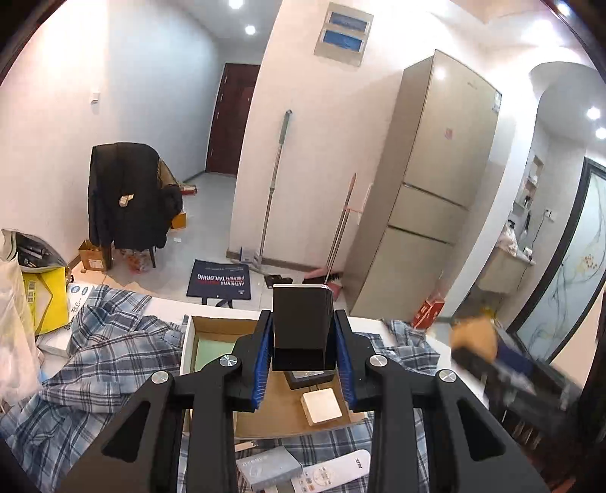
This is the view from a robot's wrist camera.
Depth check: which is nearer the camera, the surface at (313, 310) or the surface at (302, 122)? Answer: surface at (313, 310)
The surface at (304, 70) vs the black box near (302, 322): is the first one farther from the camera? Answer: yes
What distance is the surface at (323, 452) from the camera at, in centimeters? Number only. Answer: 22.7
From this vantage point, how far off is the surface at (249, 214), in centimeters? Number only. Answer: 165.9
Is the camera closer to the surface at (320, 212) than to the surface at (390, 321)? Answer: no
